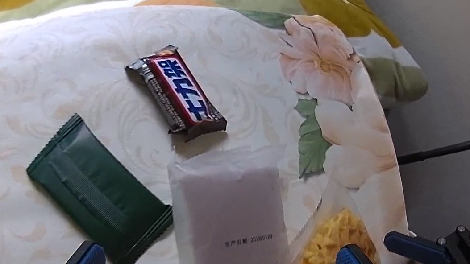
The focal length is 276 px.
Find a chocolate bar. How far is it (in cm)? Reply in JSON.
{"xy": [179, 93], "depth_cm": 17.0}
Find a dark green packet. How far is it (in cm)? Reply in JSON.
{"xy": [99, 191], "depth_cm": 15.6}
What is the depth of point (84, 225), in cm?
15.0
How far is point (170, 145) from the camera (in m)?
0.179
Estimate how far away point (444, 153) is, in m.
0.375
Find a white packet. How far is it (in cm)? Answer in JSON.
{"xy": [233, 215], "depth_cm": 14.6}
